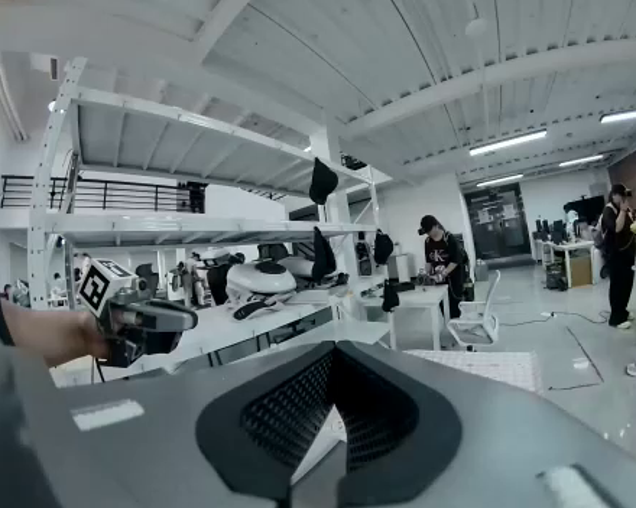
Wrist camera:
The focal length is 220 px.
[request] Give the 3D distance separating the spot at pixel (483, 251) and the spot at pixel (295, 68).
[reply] Roughly 5.60 m
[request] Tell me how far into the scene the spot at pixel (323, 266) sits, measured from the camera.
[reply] Roughly 1.10 m
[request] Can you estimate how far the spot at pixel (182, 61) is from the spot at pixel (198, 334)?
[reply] Roughly 1.74 m
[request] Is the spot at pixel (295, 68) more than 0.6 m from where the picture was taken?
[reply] Yes
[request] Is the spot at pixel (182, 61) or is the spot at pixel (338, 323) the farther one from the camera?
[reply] The spot at pixel (338, 323)
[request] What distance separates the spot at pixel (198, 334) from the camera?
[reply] Roughly 0.78 m
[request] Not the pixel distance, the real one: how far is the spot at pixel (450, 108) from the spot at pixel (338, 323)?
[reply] Roughly 2.84 m
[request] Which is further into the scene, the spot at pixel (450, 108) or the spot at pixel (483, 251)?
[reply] The spot at pixel (483, 251)
